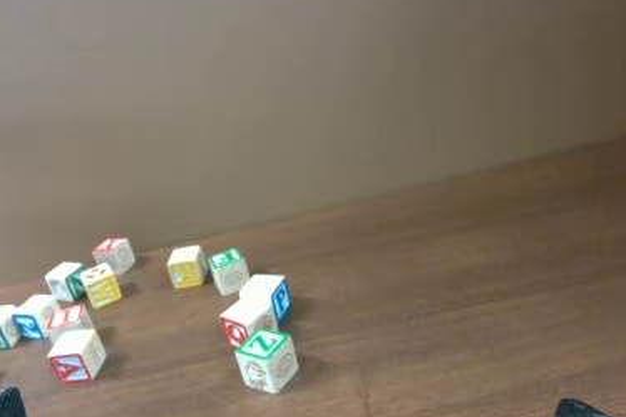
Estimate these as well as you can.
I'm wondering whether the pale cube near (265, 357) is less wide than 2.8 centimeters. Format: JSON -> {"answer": false}
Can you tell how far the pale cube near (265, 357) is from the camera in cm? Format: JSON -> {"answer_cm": 37.1}
